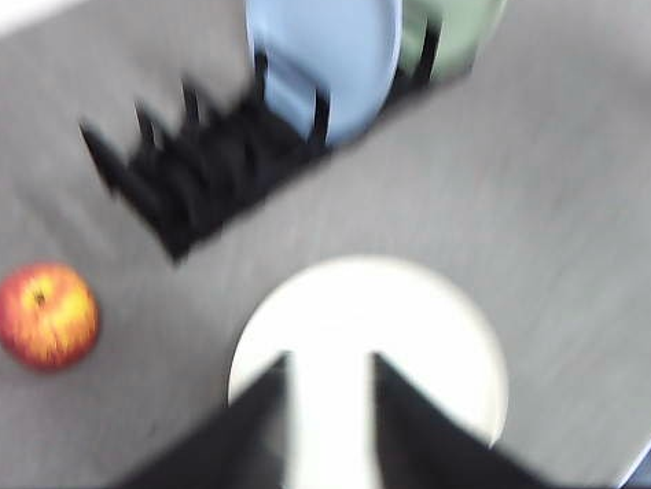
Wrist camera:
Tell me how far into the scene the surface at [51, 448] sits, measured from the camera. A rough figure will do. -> 45 cm
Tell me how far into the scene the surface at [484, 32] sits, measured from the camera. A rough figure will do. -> 62 cm
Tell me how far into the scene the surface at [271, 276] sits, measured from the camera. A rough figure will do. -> 54 cm
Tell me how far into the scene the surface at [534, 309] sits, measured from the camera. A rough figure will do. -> 52 cm
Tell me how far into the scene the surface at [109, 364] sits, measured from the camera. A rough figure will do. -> 49 cm
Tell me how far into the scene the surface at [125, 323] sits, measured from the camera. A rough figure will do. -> 51 cm
